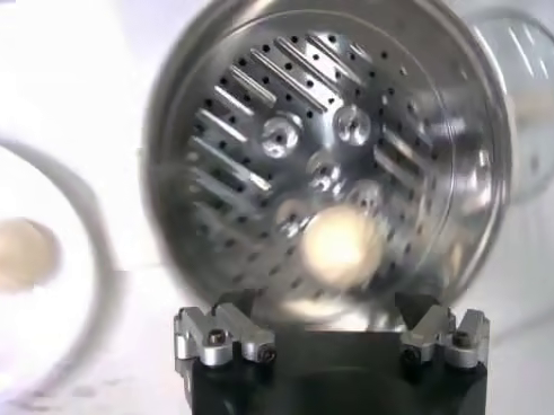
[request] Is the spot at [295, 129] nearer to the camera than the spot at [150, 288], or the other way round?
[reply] It's the spot at [295, 129].
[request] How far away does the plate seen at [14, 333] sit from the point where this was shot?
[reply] Looks like 467mm.
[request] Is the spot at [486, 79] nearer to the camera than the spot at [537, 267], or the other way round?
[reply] The spot at [486, 79], it seems.
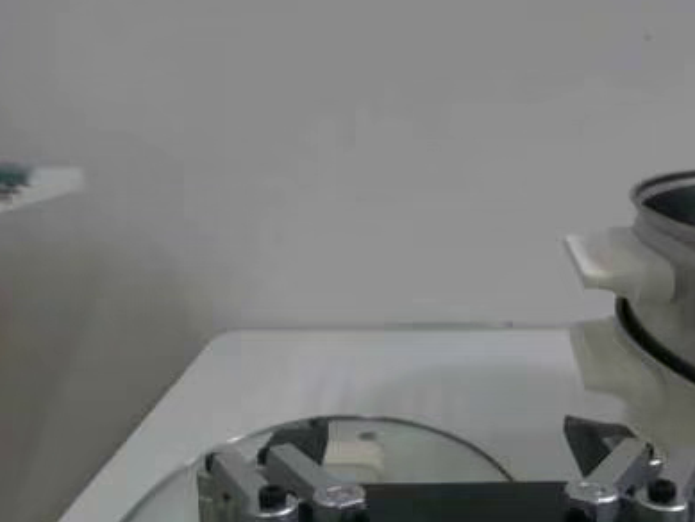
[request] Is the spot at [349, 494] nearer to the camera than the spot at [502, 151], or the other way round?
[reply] It's the spot at [349, 494].
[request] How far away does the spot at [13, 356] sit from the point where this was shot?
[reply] Looks like 809mm.
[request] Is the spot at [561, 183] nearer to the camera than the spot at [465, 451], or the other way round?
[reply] The spot at [465, 451], it seems.
